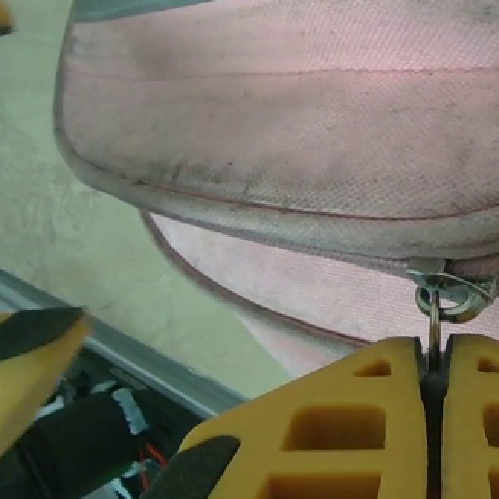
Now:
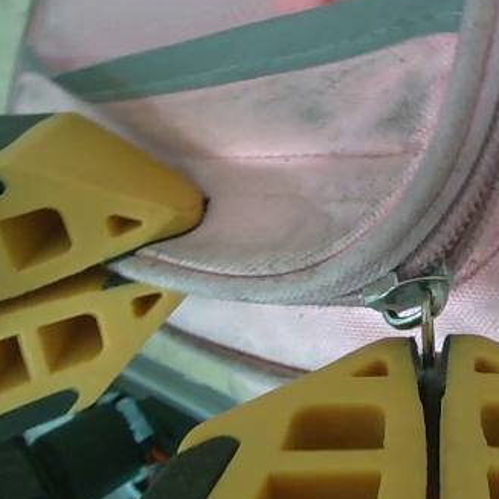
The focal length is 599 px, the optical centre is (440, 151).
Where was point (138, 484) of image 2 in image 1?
[127, 479]
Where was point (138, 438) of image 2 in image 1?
[133, 431]
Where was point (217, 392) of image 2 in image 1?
[220, 388]
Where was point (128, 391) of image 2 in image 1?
[125, 381]
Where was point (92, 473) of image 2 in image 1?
[83, 465]
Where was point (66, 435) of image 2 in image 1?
[57, 424]
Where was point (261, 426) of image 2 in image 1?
on the gripper
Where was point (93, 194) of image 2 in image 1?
moved
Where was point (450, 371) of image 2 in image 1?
on the gripper
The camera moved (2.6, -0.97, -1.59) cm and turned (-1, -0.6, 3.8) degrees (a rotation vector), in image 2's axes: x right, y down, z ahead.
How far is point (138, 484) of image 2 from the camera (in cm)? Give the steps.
Match in image 1: (127, 479)
Lens distortion: too large to triangulate
Depth by eye ≈ 45.2 cm
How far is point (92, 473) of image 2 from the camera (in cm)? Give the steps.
Match in image 1: (83, 465)
Lens distortion: too large to triangulate
Depth by eye ≈ 41.2 cm
